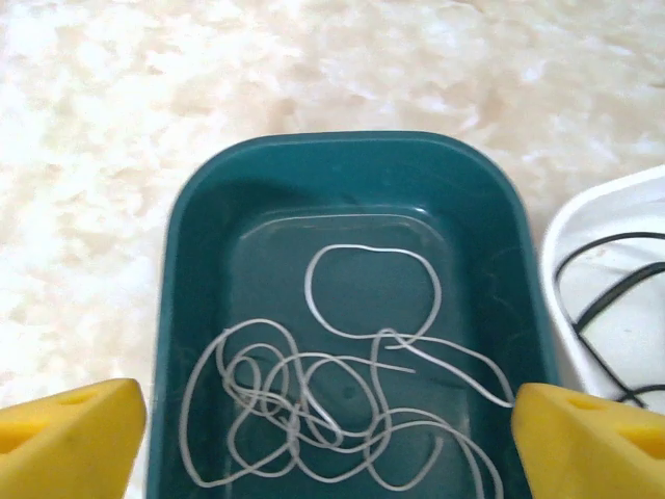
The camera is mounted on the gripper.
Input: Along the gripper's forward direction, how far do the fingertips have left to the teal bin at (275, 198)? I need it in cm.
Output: That'd be 15.4 cm.
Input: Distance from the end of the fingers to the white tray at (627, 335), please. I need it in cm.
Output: About 22.2 cm.
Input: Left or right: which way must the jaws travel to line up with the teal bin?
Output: Left, as far as I can tell.
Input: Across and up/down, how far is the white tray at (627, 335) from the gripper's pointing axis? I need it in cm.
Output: It's 17.2 cm to the right and 7.3 cm down in the gripper's frame.
